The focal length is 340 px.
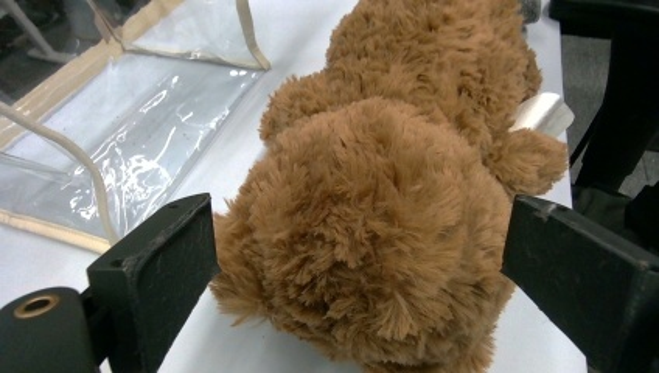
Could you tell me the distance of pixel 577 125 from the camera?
1.155m

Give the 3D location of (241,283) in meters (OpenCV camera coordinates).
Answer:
(-0.035, 0.039, 0.135)

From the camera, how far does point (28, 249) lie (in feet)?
0.856

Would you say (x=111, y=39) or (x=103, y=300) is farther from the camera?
(x=111, y=39)

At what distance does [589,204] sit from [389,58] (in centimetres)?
34.6

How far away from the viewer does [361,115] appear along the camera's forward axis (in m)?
0.123

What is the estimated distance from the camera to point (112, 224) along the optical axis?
0.267 m

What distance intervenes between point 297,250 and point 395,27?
129mm

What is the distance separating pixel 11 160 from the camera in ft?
1.058

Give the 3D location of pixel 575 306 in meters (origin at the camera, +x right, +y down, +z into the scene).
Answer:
(0.047, 0.023, 0.064)

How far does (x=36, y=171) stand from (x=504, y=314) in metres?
0.406

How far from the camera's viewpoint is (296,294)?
0.119 metres

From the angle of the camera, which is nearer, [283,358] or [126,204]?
[283,358]

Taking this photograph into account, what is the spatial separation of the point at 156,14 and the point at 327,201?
476 mm

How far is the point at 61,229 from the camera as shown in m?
0.267

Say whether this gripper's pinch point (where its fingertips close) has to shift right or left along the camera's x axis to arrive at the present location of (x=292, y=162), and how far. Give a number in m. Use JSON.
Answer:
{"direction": "left", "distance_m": 0.023}

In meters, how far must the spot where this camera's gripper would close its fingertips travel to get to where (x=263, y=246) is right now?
0.039

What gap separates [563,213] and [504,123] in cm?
12.7

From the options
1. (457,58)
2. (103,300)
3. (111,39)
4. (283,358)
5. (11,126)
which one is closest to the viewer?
(103,300)

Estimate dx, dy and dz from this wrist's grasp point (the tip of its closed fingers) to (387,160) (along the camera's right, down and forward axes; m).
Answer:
(0.011, -0.016, 0.004)

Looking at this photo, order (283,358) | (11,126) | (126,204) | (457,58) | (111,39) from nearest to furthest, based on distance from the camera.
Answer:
(457,58) < (283,358) < (126,204) < (11,126) < (111,39)

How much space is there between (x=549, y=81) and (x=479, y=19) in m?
0.224

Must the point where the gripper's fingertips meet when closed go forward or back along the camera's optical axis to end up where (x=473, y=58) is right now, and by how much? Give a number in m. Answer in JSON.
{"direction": "forward", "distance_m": 0.053}

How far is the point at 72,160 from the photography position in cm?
31.6

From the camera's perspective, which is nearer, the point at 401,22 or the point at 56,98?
the point at 401,22

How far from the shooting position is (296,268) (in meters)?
0.118

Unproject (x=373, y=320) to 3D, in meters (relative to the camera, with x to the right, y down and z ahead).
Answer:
(0.014, 0.044, 0.110)
